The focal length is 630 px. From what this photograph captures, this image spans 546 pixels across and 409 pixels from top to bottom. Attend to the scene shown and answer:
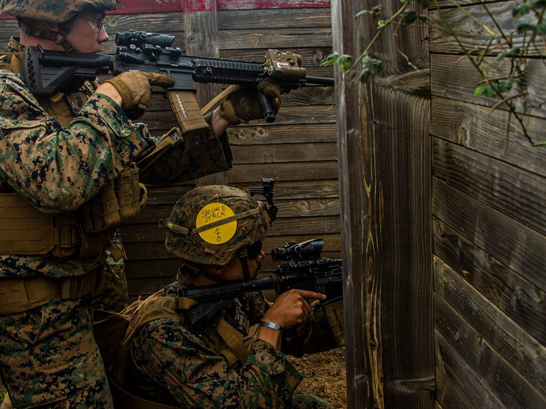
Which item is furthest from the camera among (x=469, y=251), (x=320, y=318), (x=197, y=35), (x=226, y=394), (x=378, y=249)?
(x=197, y=35)

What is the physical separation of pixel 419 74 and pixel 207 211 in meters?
1.40

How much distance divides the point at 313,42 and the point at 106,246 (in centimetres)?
241

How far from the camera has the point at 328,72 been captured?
15.2 ft

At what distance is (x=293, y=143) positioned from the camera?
464 cm

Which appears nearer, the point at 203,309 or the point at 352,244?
the point at 352,244

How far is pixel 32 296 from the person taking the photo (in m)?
2.58

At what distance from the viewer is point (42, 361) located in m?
2.57

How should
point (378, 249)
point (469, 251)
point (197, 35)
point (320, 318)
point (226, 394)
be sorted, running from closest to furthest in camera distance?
point (469, 251)
point (378, 249)
point (226, 394)
point (320, 318)
point (197, 35)

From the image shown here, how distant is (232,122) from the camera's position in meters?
3.48

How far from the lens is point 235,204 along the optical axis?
2.87 meters

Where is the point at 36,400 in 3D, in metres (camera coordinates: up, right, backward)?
(-0.80, -0.96, -2.55)

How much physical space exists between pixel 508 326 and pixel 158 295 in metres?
2.00

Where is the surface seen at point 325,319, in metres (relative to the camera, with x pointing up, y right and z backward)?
(-0.58, 0.26, -3.19)

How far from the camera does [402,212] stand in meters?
1.74

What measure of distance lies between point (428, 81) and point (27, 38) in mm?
1994

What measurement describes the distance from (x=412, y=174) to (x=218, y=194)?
4.30ft

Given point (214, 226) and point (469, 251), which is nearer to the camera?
point (469, 251)

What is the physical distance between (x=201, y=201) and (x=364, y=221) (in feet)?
4.01

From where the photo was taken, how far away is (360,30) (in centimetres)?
168

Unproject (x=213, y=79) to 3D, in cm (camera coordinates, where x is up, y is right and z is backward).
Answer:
(69, -33, -347)

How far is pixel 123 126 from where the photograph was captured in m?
2.61

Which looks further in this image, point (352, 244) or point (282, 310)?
point (282, 310)
